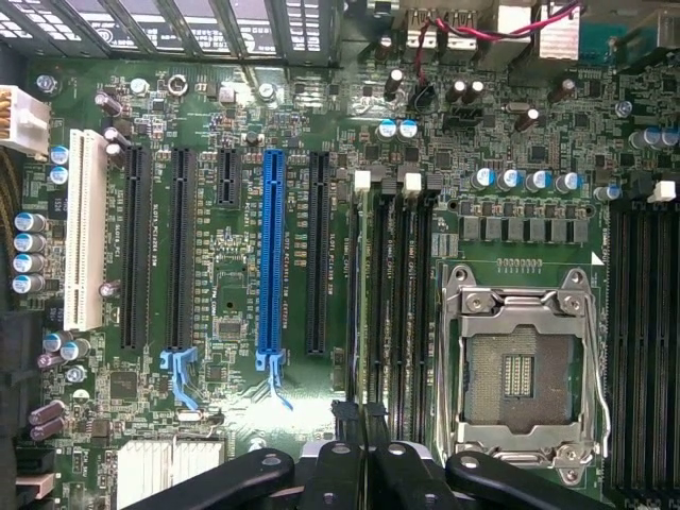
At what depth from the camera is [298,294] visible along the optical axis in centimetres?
19.5

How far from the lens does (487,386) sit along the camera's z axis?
195 millimetres

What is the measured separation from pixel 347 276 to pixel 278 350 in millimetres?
46

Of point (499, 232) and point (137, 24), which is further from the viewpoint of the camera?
point (499, 232)

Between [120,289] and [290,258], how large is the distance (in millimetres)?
79

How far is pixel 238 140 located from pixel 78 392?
5.43 inches

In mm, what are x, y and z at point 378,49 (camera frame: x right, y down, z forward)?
(18, -97, 192)

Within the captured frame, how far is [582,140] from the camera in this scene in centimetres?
20.1

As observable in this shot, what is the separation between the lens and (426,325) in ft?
0.642

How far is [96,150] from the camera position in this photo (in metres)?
0.182

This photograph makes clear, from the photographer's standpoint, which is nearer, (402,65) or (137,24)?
(137,24)

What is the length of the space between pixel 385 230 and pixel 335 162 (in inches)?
1.56

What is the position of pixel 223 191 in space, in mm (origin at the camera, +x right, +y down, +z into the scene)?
(-53, -31, 191)

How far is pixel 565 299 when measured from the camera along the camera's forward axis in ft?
0.641

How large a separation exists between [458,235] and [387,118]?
65 millimetres

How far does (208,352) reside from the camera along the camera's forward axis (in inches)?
7.60

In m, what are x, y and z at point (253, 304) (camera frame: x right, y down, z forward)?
(-0.040, 0.021, 0.194)

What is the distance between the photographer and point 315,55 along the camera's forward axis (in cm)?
18.8

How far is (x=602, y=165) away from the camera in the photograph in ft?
0.661

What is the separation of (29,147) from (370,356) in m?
0.176
